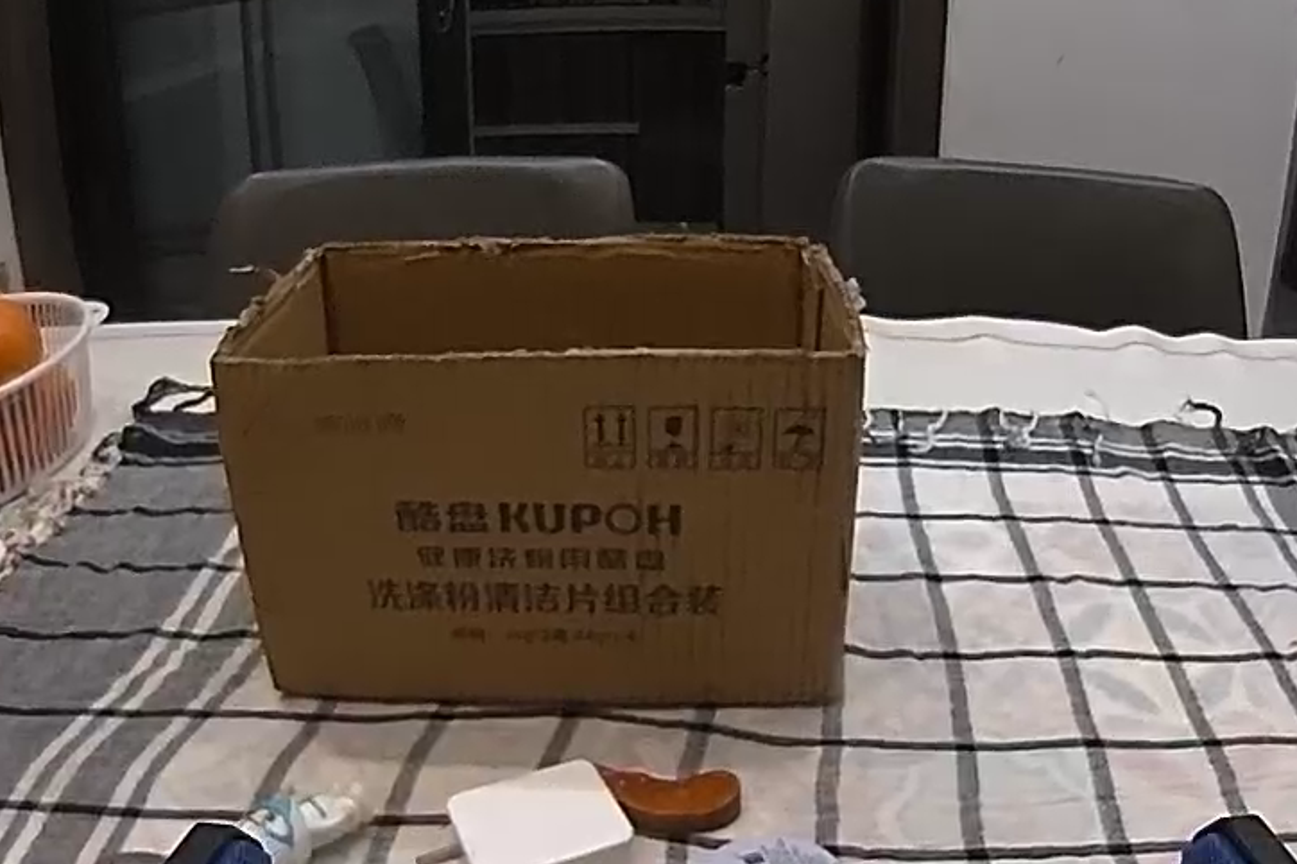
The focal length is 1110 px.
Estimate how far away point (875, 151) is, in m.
1.683
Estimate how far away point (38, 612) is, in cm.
46.4
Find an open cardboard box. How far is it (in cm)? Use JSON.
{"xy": [547, 484], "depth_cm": 37.4}
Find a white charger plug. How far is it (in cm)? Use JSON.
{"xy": [538, 838], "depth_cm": 33.9}
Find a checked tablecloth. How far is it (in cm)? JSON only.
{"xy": [1065, 640], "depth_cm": 47.4}
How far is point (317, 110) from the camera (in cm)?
163.3
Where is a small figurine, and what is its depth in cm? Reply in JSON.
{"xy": [305, 823], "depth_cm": 34.3}
